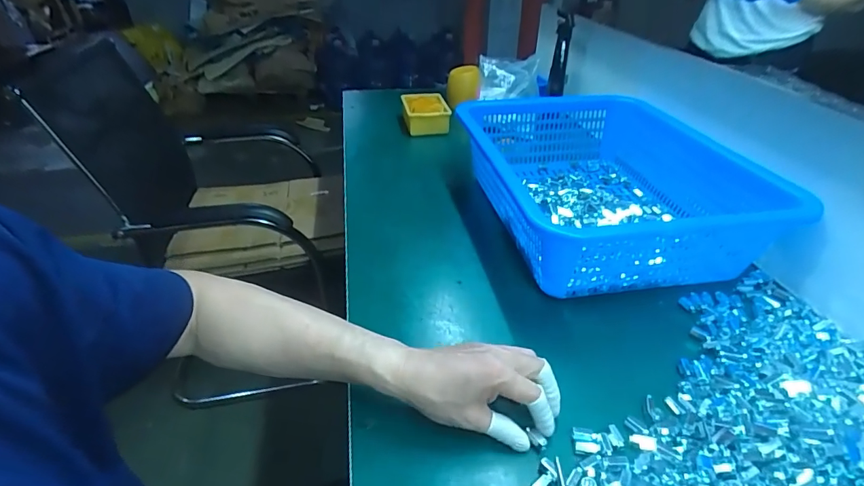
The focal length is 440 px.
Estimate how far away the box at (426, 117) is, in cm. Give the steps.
Opposite edges: (402, 114), (451, 114)
Real size ≈ 11.5 cm
Size in the image = 451 - 402 = 49 px
Distance from the camera = focal length × real size / size in the image = 440 × 11.5 / 49 = 103.3 cm
